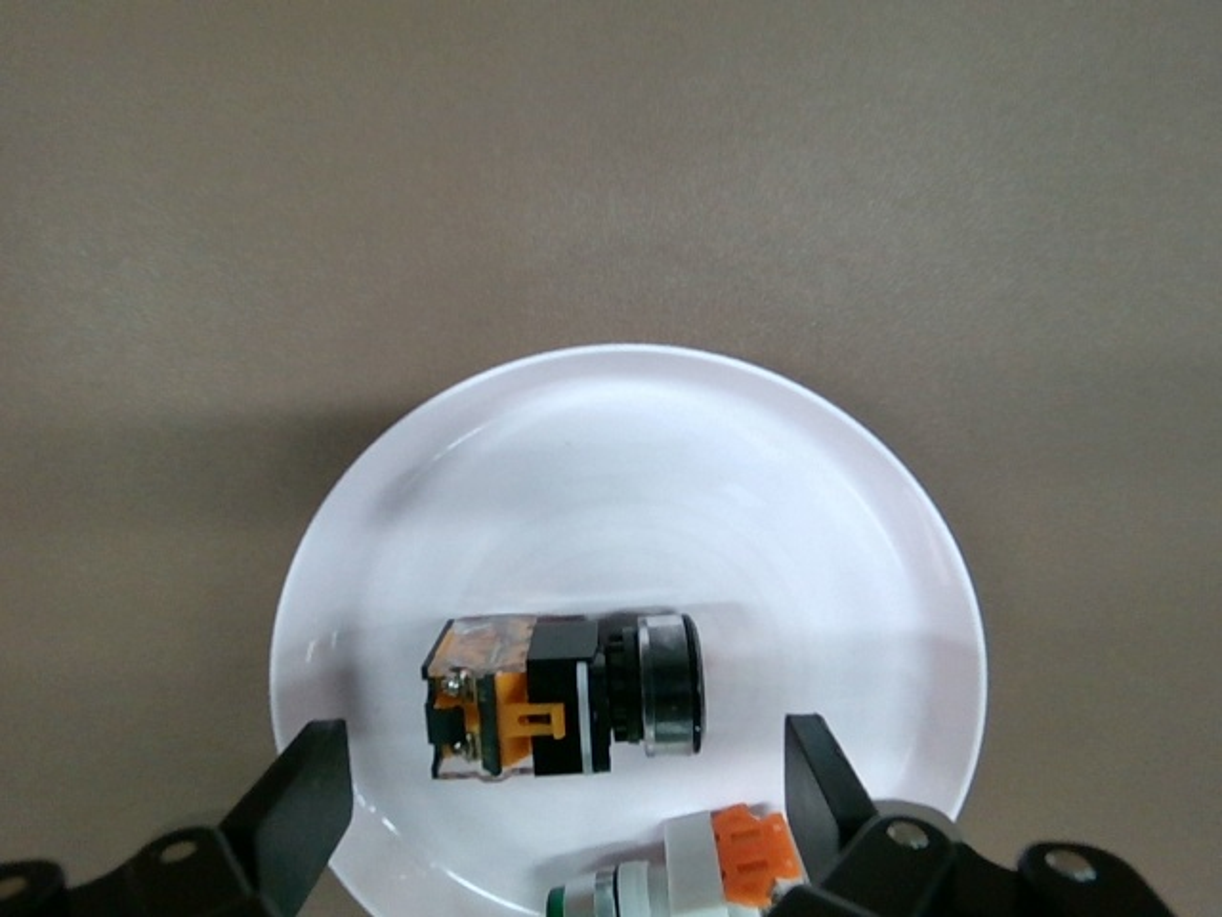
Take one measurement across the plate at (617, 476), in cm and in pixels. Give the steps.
Real size ≈ 17.7 cm
Edge pixels: (272, 696), (950, 536)
Size in pixels = √((950 - 272)² + (696 - 536)²) = 697 px
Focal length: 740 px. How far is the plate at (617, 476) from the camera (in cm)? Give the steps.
Depth = focal length · real size / size in pixels = 740 · 17.7 / 697 = 18.8 cm
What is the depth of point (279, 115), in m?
0.189
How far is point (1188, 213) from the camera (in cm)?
18.8
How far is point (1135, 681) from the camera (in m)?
0.206
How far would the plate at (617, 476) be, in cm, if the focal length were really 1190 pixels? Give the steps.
Depth = focal length · real size / size in pixels = 1190 · 17.7 / 697 = 30.2 cm
